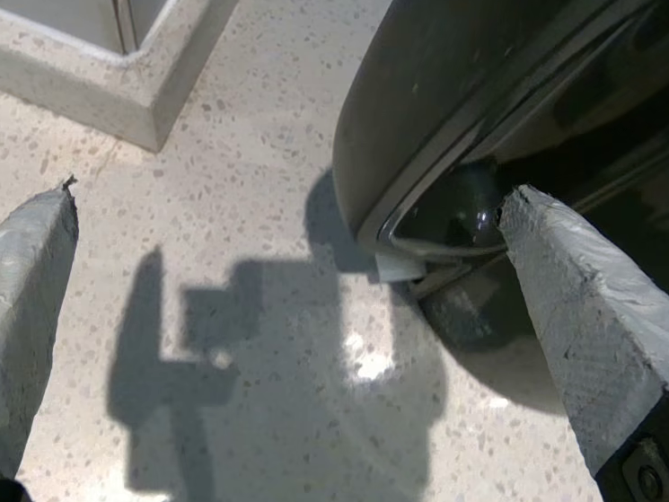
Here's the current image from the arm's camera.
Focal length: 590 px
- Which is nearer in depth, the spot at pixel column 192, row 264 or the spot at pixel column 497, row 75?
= spot at pixel column 497, row 75
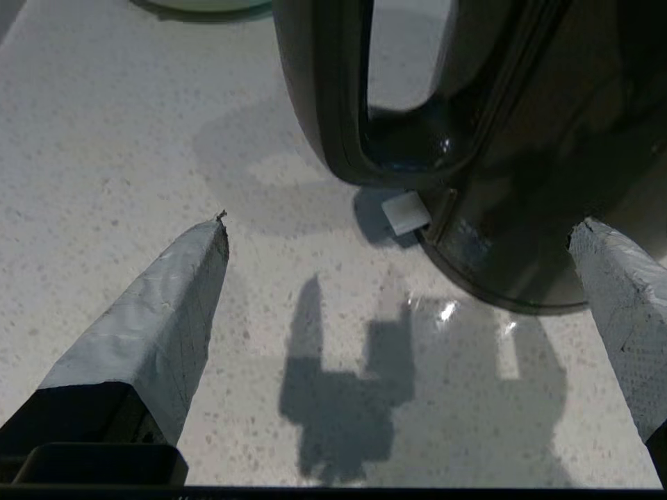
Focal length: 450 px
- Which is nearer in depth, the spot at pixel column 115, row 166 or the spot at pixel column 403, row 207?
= spot at pixel column 403, row 207
